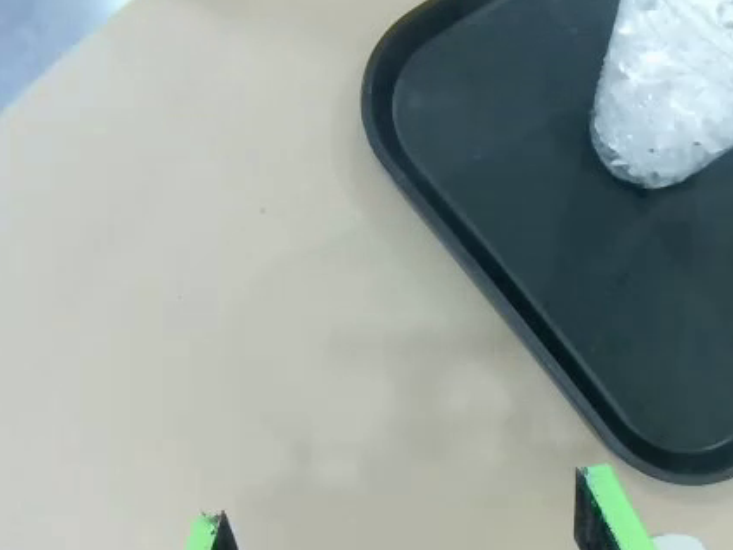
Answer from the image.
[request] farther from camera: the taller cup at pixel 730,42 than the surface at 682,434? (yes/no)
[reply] no
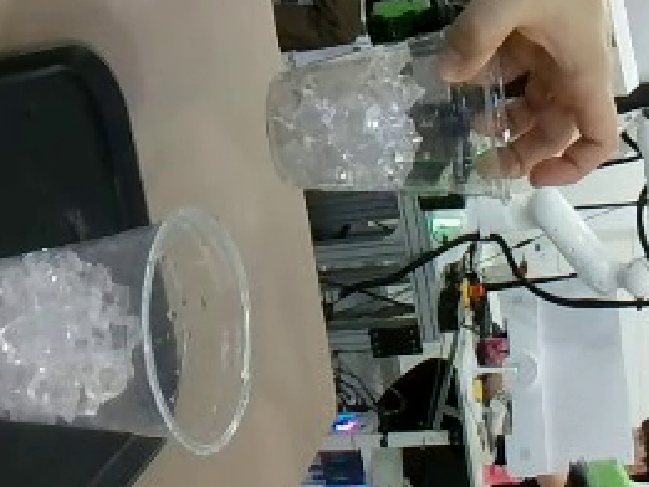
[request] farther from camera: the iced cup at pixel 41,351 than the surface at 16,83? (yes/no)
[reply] no
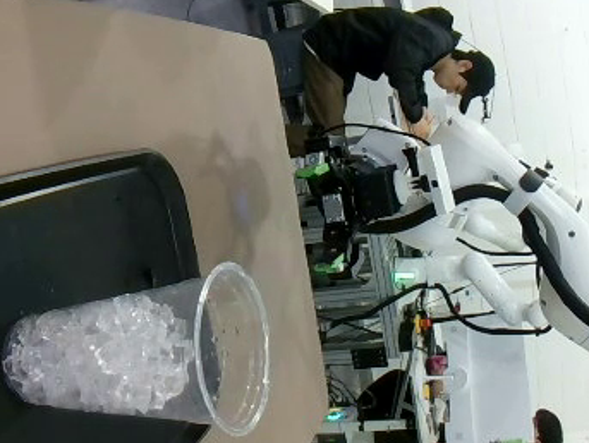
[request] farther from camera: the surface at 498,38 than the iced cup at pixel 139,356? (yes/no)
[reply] yes
